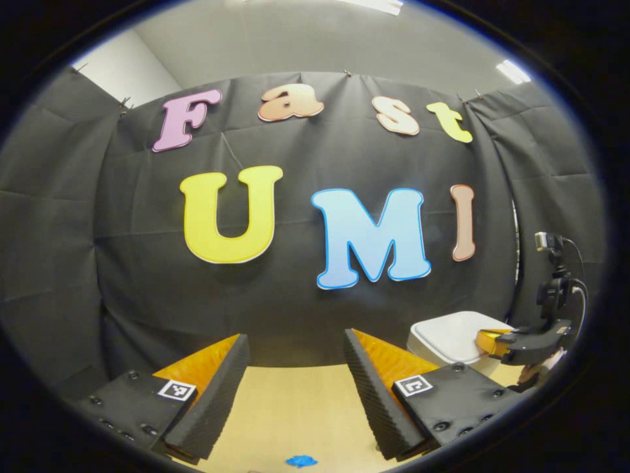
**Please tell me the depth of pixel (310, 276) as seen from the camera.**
approx. 0.617 m

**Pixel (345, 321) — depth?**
approx. 0.619 m

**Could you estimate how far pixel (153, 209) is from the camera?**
approx. 0.568 m

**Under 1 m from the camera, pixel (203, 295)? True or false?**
true

